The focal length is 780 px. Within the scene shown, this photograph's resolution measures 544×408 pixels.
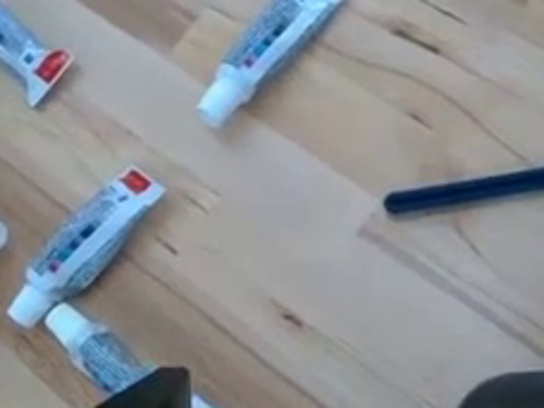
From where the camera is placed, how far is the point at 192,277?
39.1cm

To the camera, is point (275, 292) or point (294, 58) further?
point (294, 58)

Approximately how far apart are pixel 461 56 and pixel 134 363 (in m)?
0.223

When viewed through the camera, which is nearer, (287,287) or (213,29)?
(287,287)

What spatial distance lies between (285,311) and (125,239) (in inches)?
3.65

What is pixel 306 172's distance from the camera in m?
0.395

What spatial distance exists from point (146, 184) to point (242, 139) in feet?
0.180

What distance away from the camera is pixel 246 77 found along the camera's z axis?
1.304ft

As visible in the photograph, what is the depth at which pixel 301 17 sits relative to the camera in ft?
1.352

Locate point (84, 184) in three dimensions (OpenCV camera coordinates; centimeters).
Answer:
(-10.1, -1.0, 42.4)

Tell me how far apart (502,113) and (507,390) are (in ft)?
0.492

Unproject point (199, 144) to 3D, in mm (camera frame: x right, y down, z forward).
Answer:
(-38, -31, 415)

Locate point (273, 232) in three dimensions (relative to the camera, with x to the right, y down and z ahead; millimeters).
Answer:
(1, 15, 388)

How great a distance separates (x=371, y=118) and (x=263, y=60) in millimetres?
62

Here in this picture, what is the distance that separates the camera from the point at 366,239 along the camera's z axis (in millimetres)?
375

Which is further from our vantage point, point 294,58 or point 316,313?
point 294,58

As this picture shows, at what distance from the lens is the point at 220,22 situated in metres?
0.437

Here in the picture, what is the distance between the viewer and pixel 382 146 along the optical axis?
1.278ft

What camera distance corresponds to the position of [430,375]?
34.6 centimetres

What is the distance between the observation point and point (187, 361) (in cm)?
37.7

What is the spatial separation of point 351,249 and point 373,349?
0.050 metres
